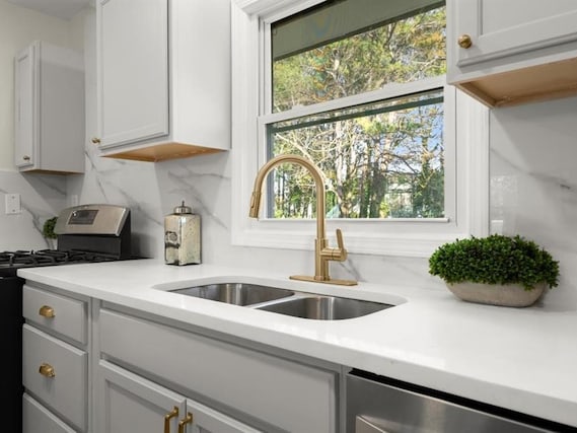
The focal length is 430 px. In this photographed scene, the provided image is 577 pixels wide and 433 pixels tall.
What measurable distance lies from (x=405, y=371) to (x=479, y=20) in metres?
0.72

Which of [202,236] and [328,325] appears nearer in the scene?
[328,325]

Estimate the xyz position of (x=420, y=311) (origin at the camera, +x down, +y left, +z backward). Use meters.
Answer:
(0.22, -0.30, -0.99)

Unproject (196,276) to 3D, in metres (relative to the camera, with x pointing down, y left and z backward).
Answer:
(0.22, 0.34, -1.59)

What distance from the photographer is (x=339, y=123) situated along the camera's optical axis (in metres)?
1.68

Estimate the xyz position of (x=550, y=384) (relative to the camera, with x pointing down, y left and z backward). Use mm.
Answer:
(217, -337, -558)

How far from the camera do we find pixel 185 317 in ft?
3.32

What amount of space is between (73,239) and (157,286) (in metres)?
1.28

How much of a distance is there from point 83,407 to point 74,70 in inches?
85.4

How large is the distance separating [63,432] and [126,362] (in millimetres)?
535

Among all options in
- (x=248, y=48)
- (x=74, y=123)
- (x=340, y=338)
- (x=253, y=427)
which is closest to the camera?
(x=340, y=338)

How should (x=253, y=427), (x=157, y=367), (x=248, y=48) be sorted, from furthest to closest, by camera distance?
(x=248, y=48) → (x=157, y=367) → (x=253, y=427)

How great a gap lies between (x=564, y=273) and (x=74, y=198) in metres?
2.85

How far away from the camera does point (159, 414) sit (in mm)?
1108

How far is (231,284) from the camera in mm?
1605

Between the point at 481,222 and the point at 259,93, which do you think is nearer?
the point at 481,222

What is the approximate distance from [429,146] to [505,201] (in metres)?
0.35

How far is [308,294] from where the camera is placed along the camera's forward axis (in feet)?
4.59

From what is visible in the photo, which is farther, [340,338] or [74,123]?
[74,123]

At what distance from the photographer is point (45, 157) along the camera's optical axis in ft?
8.50

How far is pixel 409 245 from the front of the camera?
53.4 inches

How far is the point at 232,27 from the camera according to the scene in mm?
1885

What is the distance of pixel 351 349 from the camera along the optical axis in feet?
2.35
